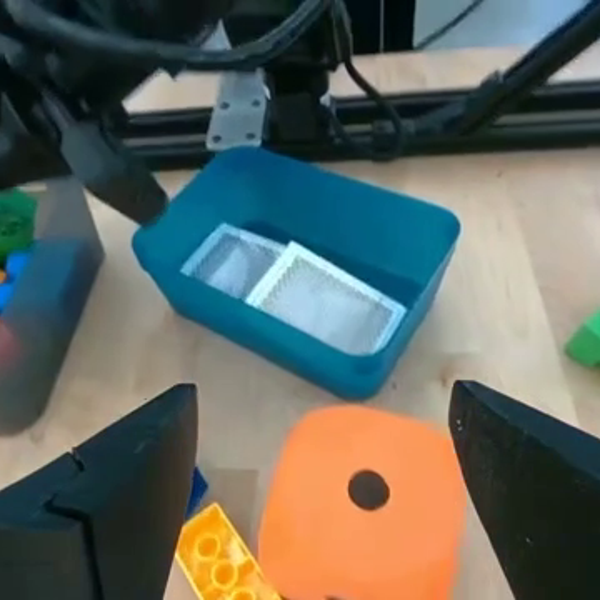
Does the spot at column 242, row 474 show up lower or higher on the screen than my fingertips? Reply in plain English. In the photo, the spot at column 242, row 474 appears lower than the fingertips.
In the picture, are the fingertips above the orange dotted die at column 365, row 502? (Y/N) Y.
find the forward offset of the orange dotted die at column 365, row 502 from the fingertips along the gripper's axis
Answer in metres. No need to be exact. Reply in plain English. Only counting the approach direction, the orange dotted die at column 365, row 502 is forward of the fingertip plane by 0.08 m.
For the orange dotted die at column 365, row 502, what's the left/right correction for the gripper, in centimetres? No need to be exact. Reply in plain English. To line the gripper up with the orange dotted die at column 365, row 502, it needs to move 3 cm to the right.
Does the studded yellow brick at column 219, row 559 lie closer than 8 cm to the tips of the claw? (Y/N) N
